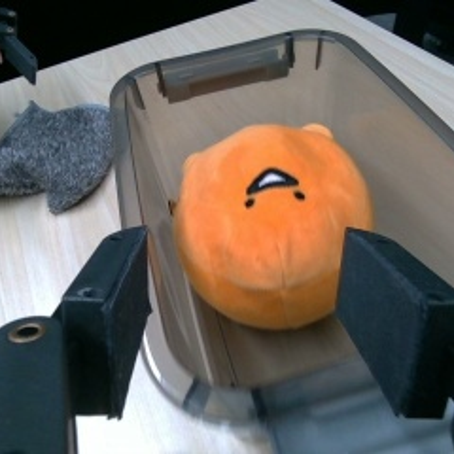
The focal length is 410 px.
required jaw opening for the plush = 4.4 inches.
